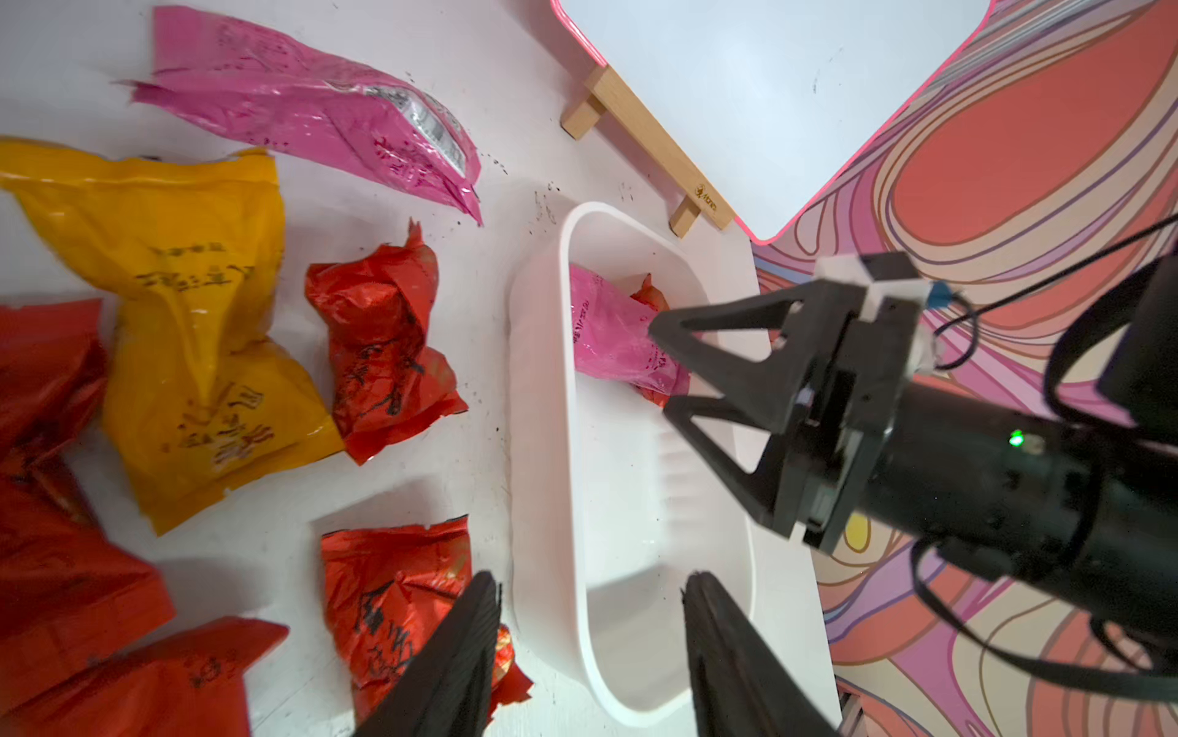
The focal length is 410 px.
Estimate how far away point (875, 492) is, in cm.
16.5
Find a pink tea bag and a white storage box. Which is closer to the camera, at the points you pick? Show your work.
Pink tea bag: at (280, 96), depth ≈ 15.5 cm
White storage box: at (623, 513), depth ≈ 28.6 cm
Comparison: 15.5 < 28.6
Closer: pink tea bag
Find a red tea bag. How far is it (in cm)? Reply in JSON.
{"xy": [173, 689], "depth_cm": 10.3}
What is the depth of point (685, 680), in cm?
20.6
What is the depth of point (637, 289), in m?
0.319
